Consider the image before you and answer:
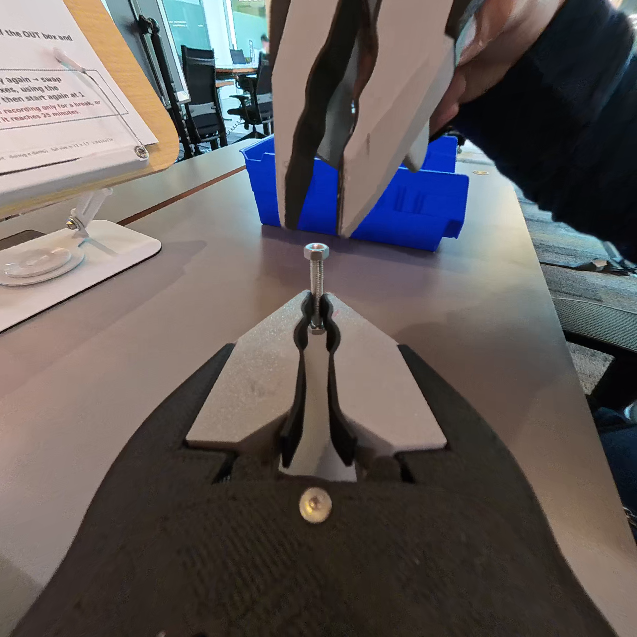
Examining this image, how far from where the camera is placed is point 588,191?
0.198 meters

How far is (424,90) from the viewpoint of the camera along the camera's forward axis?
85 millimetres

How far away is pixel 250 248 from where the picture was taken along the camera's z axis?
36.9 cm

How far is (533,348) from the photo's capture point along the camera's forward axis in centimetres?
24.8

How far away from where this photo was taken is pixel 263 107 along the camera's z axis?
10.985ft

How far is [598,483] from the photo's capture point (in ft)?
0.554

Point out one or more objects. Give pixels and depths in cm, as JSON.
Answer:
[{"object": "grey bench", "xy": [431, 310], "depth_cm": 28.5}]

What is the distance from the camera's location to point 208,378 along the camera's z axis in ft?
0.267

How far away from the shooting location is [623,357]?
0.354 metres

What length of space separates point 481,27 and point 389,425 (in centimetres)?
15.9

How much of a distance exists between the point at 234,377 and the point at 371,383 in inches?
1.63

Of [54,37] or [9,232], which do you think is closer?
[54,37]

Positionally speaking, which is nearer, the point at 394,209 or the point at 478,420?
the point at 478,420

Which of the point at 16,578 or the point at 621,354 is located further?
the point at 621,354

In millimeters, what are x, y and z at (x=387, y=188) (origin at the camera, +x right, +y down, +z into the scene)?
(83, -157, 324)

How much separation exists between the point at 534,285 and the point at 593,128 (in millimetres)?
190

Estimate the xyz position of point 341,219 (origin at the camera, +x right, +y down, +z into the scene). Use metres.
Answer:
(0.009, -0.037, 0.101)

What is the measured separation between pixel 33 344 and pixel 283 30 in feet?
1.016
